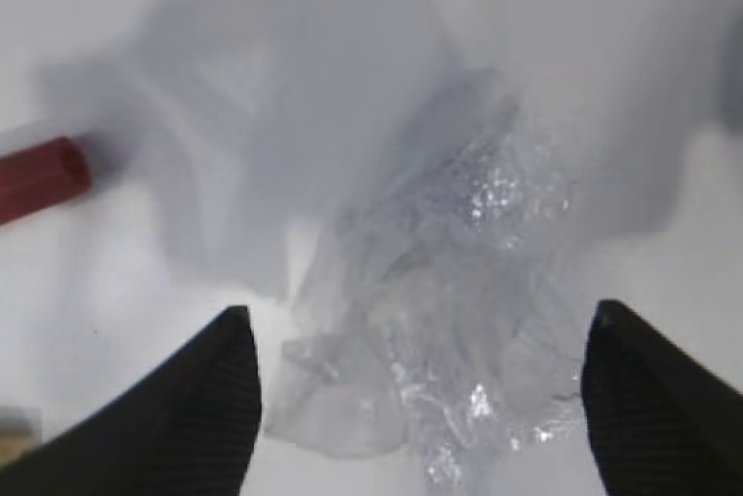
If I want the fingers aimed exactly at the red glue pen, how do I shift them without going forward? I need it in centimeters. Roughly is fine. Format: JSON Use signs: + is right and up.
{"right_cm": -7, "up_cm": 2}

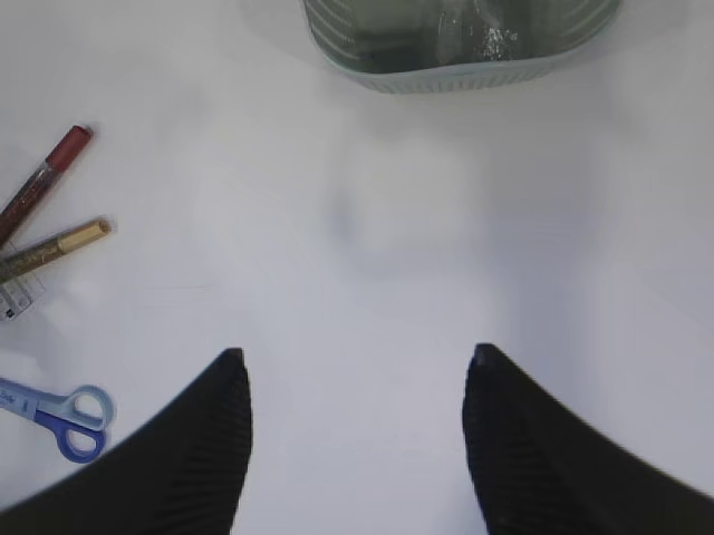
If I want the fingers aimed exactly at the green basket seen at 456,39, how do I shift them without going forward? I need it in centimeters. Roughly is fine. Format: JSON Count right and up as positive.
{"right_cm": 7, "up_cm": 5}

